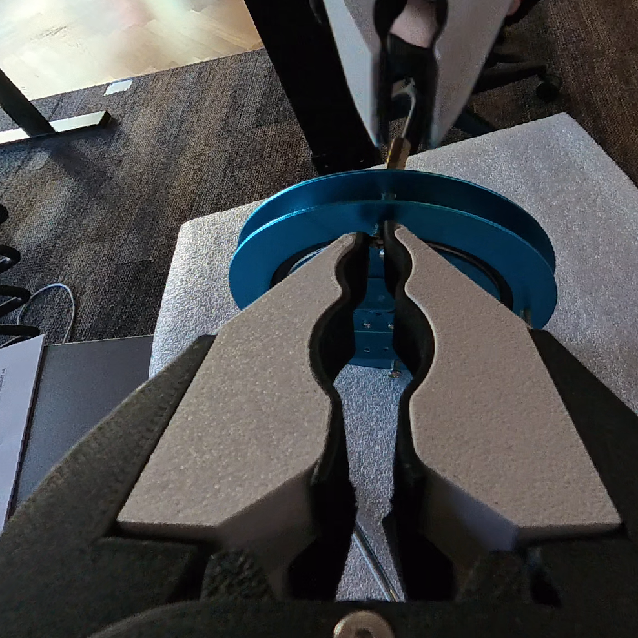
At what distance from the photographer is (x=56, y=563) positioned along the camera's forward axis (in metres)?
0.07

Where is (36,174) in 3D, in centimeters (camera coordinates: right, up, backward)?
(-97.2, 52.4, -192.9)

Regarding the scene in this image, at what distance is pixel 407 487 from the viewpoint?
0.247 ft

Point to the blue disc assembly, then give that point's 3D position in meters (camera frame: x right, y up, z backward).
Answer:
(464,205), at (0.044, 0.034, -0.147)

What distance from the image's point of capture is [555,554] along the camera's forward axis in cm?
6.0

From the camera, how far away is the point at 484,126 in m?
1.09

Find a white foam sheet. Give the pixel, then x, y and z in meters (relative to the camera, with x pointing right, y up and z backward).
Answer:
(632, 299), at (0.145, 0.010, -0.223)

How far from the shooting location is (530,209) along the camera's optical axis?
0.27 metres

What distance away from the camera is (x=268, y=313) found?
0.10 meters

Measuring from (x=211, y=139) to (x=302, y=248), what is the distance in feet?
5.48

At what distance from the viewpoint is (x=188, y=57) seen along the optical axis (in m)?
2.07

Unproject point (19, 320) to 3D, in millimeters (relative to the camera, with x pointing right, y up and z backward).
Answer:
(-781, 8, -1502)

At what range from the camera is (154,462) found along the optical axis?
0.08 m
